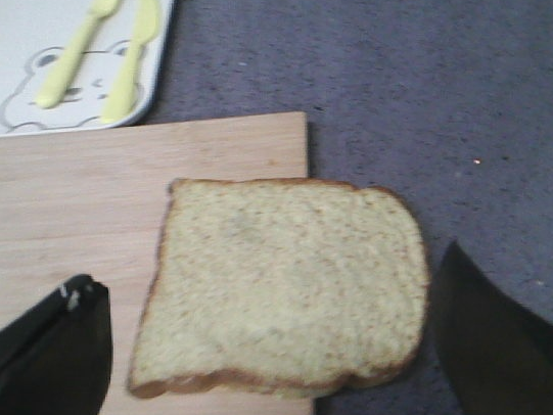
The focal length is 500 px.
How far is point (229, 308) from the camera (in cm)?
25.7
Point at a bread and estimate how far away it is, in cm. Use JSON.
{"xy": [291, 282], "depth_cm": 25.9}
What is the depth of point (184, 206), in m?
0.296
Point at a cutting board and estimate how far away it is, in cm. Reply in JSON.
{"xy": [37, 211], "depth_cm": 32.7}
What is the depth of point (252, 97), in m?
0.383
